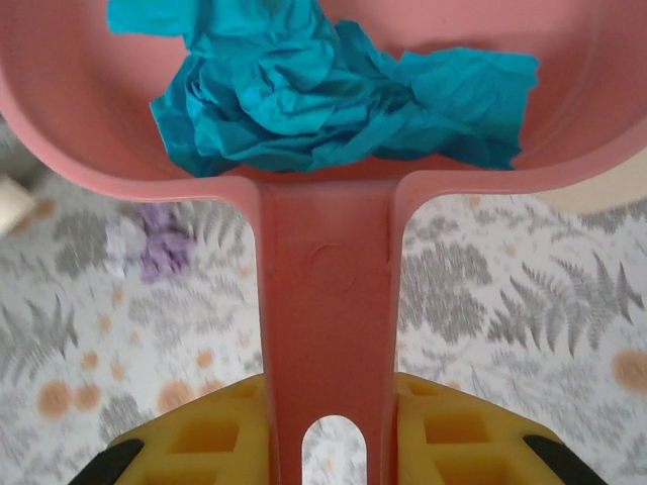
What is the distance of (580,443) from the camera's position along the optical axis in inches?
14.42

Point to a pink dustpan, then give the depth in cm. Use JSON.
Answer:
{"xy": [324, 272], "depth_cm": 7.2}

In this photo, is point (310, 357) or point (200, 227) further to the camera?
point (200, 227)

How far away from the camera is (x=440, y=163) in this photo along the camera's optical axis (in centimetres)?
10.4

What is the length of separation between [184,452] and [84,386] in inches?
18.27

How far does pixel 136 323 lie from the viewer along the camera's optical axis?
0.454 metres

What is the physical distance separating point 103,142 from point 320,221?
0.060 m

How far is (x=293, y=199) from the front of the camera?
0.232ft

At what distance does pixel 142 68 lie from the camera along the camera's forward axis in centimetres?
10.8

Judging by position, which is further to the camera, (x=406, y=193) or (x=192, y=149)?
(x=192, y=149)

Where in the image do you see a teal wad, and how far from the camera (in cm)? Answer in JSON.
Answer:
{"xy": [324, 92], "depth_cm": 10.2}

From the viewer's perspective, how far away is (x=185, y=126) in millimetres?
104

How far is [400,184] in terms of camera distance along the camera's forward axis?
6.7 centimetres

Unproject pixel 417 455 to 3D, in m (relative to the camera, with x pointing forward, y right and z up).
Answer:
(0.064, 0.015, -0.035)

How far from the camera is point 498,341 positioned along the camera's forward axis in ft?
1.307

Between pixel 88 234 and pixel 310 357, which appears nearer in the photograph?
pixel 310 357

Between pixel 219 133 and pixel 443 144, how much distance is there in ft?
0.190

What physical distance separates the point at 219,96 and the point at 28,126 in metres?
0.043

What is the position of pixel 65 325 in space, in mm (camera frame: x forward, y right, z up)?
(465, -311, -100)
